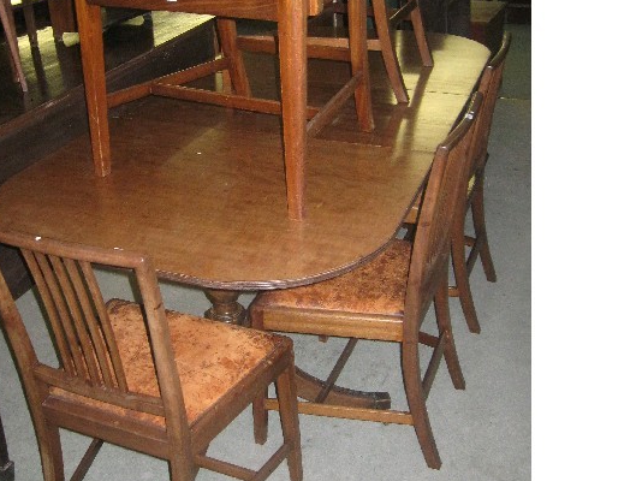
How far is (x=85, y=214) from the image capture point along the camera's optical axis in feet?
5.82

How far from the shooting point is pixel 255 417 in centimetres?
200

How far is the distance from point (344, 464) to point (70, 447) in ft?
2.30

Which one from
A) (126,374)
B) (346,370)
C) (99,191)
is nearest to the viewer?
(126,374)

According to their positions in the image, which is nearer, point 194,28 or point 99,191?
point 99,191

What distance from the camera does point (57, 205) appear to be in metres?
1.82

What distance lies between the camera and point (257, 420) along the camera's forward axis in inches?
78.5

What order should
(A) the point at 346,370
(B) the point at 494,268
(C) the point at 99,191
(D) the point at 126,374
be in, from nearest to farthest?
(D) the point at 126,374 < (C) the point at 99,191 < (A) the point at 346,370 < (B) the point at 494,268

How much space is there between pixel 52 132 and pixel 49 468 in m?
0.97

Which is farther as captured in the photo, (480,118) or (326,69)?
(326,69)

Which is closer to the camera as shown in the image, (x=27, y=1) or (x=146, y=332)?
(x=146, y=332)

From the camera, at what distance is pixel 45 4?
3101 millimetres

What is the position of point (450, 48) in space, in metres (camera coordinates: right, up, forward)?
(0.49, 0.72, 3.01)

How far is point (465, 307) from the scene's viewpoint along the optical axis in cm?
238

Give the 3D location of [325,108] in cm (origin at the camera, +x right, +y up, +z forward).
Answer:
(1, 31, 189)

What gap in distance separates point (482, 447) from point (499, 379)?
294 millimetres

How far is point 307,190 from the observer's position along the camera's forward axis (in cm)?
184

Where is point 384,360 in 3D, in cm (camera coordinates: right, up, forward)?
(18, -34, 238)

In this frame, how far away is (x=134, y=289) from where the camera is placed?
2580mm

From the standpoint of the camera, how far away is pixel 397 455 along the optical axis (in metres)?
2.00

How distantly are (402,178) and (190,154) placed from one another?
1.88 ft

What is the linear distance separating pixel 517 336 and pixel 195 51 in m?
1.58

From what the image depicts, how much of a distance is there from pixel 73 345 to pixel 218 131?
3.18 ft
